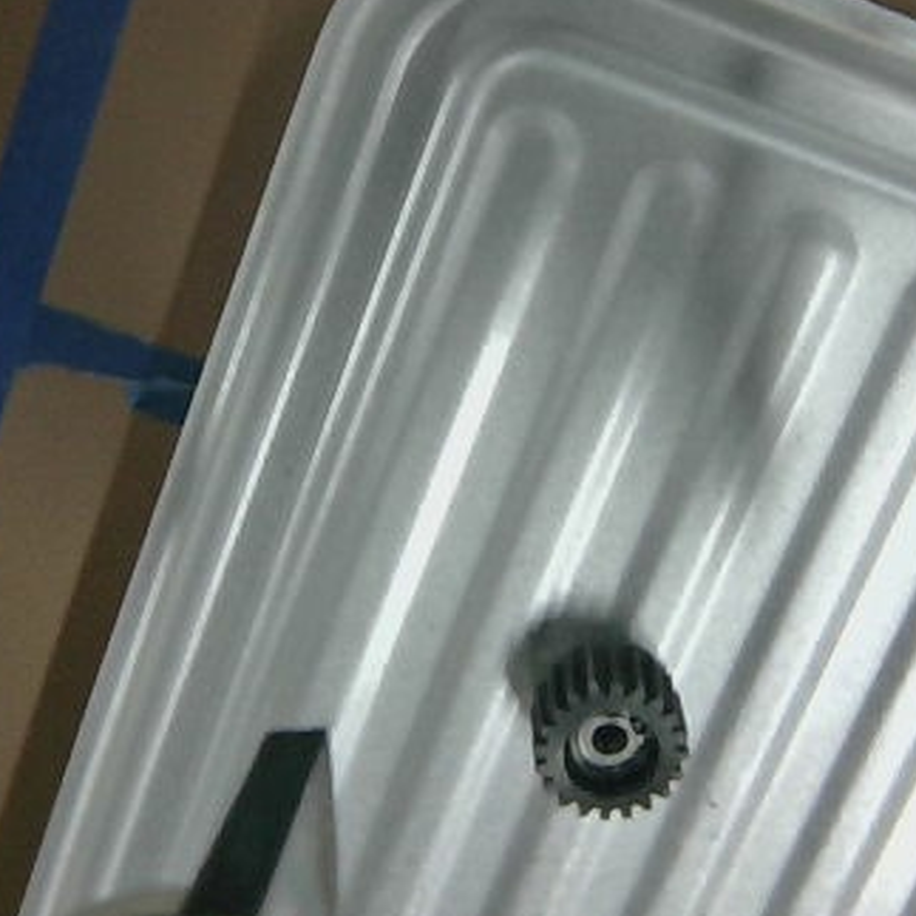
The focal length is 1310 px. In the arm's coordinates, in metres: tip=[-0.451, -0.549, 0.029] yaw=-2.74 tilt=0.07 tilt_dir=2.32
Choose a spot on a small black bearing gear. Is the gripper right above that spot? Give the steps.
Small black bearing gear: at (608, 713)
Going straight down, the gripper lands at: (641, 718)
Error right in the picture ~ -0.004 m
Error up in the picture ~ 0.000 m
Picture right, in the arm's axes = (cos(yaw), sin(yaw)) = (cos(-2.74), sin(-2.74)) = (-0.920, -0.391)
Picture up, in the arm's axes = (-sin(yaw), cos(yaw)) = (0.391, -0.920)
Move = error right * picture right + error up * picture up = -0.004 * (-0.920, -0.391) + 0.000 * (0.391, -0.920) = (0.004, 0.002) m
New position = tip + move = (-0.451, -0.549) + (0.004, 0.002) = (-0.447, -0.547) m
Length of the move = sqrt(0.004**2 + 0.002**2) = 0.004 m
Lined up (within 0.02 m)? 0.004 < 0.02, so yes
